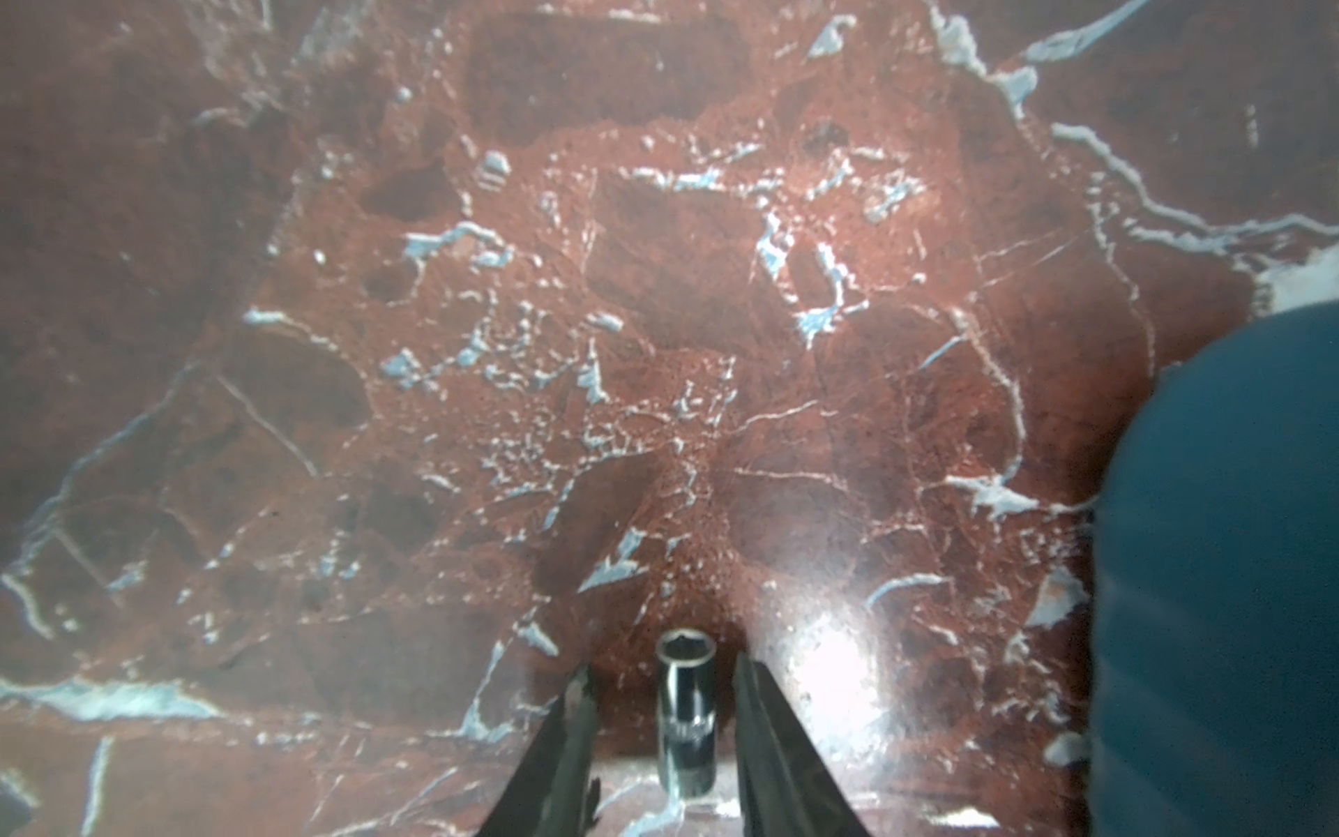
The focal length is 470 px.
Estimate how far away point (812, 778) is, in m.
0.065
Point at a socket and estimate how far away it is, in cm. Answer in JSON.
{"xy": [684, 710], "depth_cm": 8.7}
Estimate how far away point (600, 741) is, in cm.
9.8
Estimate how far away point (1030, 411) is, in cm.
9.5
